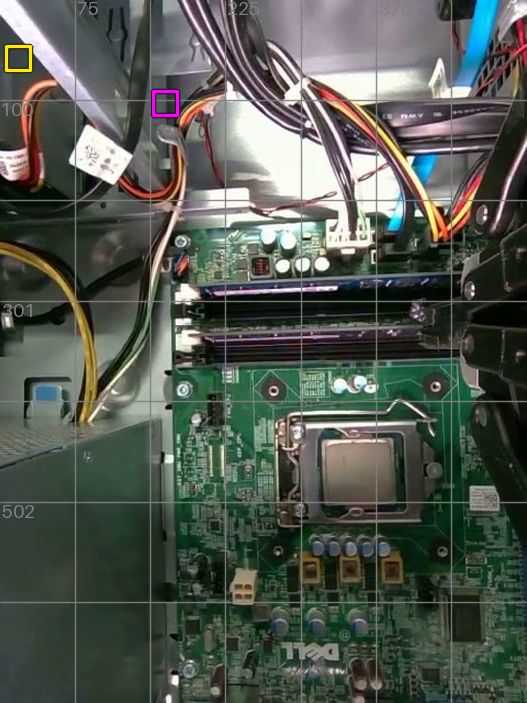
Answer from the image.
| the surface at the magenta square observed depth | 213 mm. |
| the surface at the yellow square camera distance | 175 mm. |
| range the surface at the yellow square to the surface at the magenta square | 64 mm. |
